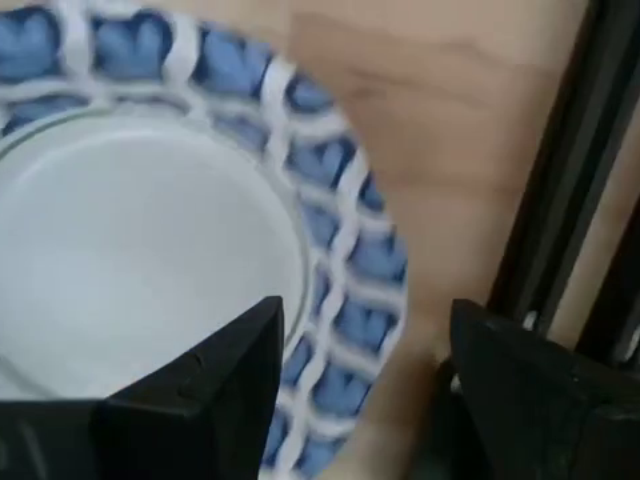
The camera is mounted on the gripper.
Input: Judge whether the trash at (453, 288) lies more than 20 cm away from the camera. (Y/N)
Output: not in frame
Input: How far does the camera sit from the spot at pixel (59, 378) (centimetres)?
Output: approximately 18.0 cm
